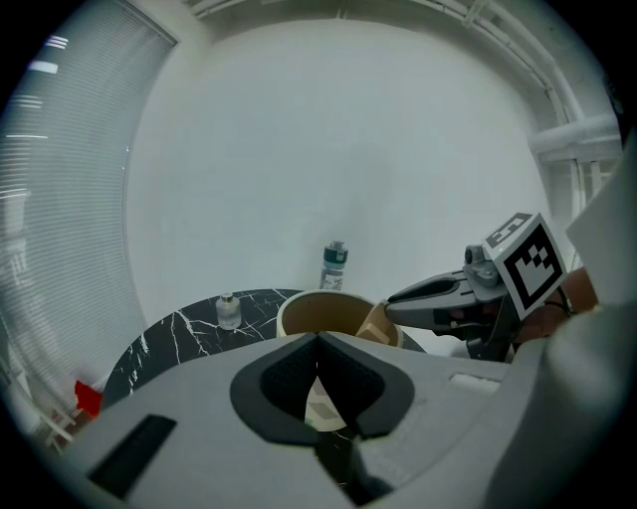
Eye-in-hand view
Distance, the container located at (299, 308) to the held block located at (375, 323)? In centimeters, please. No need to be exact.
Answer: 14 cm
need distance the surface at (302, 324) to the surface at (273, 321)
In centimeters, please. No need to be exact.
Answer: 21 cm
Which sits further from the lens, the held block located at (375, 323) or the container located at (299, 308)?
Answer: The container
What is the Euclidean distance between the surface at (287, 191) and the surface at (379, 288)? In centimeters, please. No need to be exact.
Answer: 67 cm
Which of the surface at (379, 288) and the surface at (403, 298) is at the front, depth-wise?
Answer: The surface at (403, 298)
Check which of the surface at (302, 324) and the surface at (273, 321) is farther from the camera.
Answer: The surface at (273, 321)
